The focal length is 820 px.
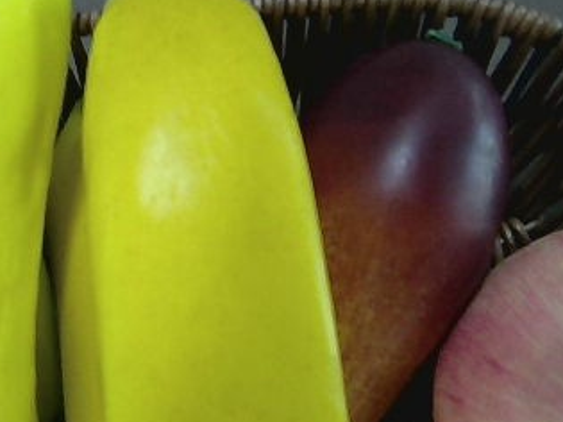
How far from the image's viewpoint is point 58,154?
0.190 m

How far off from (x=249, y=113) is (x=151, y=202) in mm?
20

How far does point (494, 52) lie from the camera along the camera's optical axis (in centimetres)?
23.8

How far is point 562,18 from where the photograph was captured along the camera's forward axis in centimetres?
27.4

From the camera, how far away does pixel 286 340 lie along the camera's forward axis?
0.385ft

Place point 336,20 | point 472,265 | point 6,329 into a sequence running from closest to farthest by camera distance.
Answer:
point 6,329, point 472,265, point 336,20

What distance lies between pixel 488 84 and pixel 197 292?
0.439ft

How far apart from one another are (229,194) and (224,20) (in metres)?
0.034

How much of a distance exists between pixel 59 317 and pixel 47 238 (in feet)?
0.062

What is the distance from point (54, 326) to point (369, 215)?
0.080m

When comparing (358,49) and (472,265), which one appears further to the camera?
(358,49)

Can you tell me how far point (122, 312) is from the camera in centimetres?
11.9

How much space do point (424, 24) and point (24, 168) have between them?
11.8 centimetres

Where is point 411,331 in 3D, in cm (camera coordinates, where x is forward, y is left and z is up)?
(20.4, -3.1, -2.9)

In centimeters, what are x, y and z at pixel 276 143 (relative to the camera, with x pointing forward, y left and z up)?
(12.5, 0.1, 1.0)

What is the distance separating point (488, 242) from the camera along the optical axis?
210 millimetres

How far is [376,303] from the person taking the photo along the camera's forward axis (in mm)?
200

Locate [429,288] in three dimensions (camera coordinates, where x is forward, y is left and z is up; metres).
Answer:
(0.203, -0.035, -0.019)

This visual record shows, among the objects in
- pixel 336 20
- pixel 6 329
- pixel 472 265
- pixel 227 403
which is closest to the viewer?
pixel 227 403

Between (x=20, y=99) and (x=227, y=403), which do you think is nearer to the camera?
(x=227, y=403)

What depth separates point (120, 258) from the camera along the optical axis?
0.393 ft

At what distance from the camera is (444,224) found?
20.2 cm
